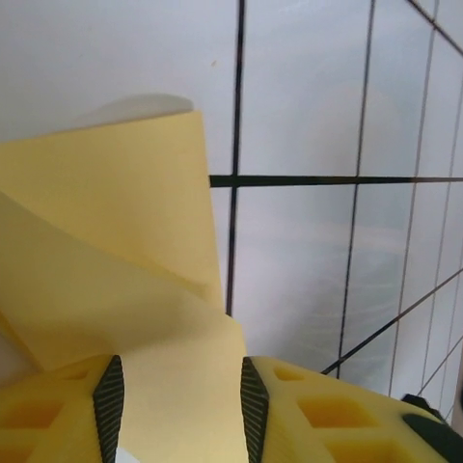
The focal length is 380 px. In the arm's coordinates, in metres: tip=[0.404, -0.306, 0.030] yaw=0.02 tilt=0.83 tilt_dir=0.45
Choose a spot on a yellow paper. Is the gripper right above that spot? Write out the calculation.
Yellow paper: at (93, 290)
Going straight down, the gripper lands at: (146, 354)
Gap right in the picture ≈ -0.016 m
Gap up in the picture ≈ 0.021 m
Picture right, in the arm's axes = (cos(yaw), sin(yaw)) = (cos(0.02), sin(0.02)) = (1.000, 0.020)
Picture up, in the arm's axes = (-sin(yaw), cos(yaw)) = (-0.020, 1.000)
Move = gap right × picture right + gap up × picture up = -0.016 × (1.000, 0.020) + 0.021 × (-0.020, 1.000) = (-0.016, 0.021) m
Goal = tip + move = (0.404, -0.306) + (-0.016, 0.021) = (0.388, -0.285) m
Length of the move = √((-0.016)² + 0.021²) = 0.026 m
Lined up (within 0.02 m)? 0.026 ≥ 0.02, so no
